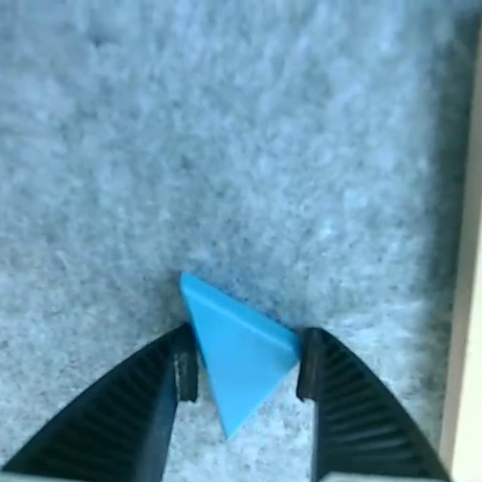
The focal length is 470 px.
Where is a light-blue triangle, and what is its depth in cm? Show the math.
Location: (234, 347)
Edge pixels: (202, 356), (289, 329)
Apparent span = sqrt((289 - 202)**2 + (356 - 329)**2) = 91 px
True span ~ 2.2 cm
Depth = focal length * true span / apparent span = 470 * 2.2 / 91 = 11.4 cm
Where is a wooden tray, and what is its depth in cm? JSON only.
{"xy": [472, 263], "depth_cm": 10.0}
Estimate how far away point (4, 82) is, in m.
0.094
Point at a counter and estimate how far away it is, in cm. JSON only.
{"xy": [41, 157], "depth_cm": 10.1}
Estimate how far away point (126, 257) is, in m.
0.110
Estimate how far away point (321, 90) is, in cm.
9.3
